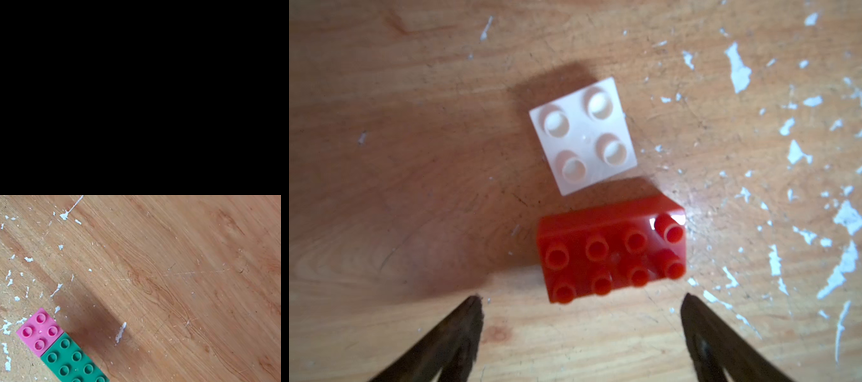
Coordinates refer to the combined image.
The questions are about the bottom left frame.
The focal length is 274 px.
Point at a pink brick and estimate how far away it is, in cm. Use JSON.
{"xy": [40, 329], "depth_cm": 26.0}
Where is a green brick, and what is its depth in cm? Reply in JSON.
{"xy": [76, 369], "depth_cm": 26.1}
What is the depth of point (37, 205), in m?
0.385
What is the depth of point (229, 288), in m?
0.448
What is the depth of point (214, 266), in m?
0.450
